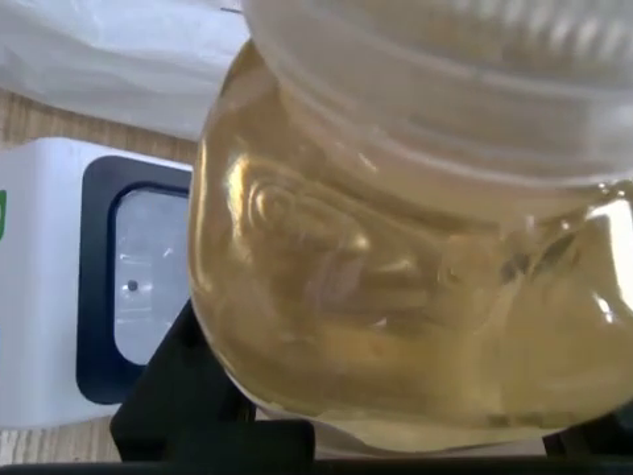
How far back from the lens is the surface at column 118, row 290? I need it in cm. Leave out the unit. 15.4
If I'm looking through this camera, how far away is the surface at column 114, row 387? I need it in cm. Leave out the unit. 14.7
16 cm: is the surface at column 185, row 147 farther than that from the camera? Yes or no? yes
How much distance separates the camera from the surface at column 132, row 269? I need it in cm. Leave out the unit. 15.9
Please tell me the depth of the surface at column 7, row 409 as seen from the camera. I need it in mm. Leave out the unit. 137
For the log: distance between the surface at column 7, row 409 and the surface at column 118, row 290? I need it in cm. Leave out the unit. 4.6
